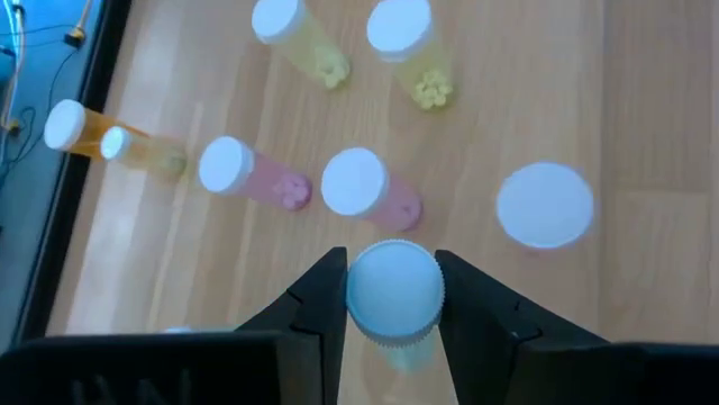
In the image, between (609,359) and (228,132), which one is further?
(228,132)

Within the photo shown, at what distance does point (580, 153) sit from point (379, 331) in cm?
12.9

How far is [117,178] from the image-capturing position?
372mm

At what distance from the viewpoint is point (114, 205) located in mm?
366

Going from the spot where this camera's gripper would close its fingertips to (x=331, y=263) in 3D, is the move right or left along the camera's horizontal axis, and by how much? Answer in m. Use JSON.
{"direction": "left", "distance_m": 0.018}

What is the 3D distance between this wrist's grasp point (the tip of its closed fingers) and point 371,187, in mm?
37

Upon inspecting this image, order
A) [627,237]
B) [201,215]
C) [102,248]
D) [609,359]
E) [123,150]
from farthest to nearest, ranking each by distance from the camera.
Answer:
1. [102,248]
2. [201,215]
3. [123,150]
4. [627,237]
5. [609,359]

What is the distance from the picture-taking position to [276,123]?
0.239 meters

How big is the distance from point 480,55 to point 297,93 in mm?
114

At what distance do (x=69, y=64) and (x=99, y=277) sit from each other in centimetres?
26.6

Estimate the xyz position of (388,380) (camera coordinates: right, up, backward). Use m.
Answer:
(0.013, -0.086, -0.178)

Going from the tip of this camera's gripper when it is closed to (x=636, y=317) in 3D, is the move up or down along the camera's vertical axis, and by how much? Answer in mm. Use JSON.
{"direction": "down", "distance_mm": 36}

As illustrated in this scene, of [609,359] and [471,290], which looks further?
[471,290]

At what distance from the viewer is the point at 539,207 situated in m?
0.109

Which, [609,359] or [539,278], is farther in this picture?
[539,278]

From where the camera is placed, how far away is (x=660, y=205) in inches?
7.17

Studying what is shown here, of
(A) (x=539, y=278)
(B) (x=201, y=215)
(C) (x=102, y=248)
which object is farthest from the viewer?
(C) (x=102, y=248)

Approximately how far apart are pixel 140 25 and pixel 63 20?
0.149 metres

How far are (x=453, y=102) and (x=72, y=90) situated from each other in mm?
442

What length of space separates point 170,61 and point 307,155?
0.251 meters

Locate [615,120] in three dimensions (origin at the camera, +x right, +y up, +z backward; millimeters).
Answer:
(138, 46, -197)

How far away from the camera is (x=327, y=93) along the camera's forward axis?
225 mm

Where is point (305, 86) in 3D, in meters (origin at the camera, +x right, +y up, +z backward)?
(-0.037, 0.077, -0.235)

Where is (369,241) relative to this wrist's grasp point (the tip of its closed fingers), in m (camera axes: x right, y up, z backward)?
(-0.007, 0.000, -0.086)

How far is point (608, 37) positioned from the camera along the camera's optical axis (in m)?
0.206

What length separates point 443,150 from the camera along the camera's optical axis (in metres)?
0.188

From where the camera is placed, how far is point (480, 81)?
0.612 ft
